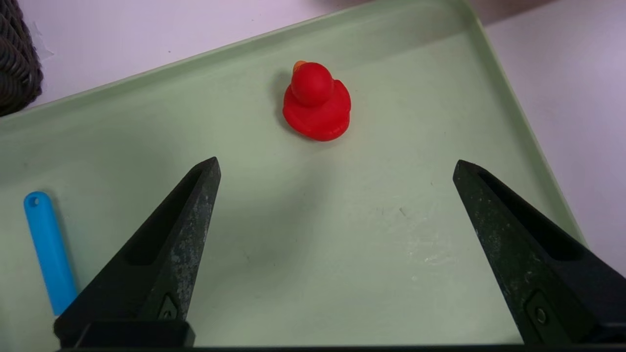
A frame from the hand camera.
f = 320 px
Turn this picture upside down. Is the blue handle then on the left or right of the red rubber duck? -> Right.
Tracing a straight line with your finger from the blue handle toward the red rubber duck, do you move left or right? -> Right.
Suppose the image is a map with north at the bottom. Is the blue handle north of the red rubber duck? -> Yes.
In a NumPy image array indexed as img[row, col] with row 0 at the top, is the row index of the red rubber duck smaller than that of the blue handle? -> Yes.
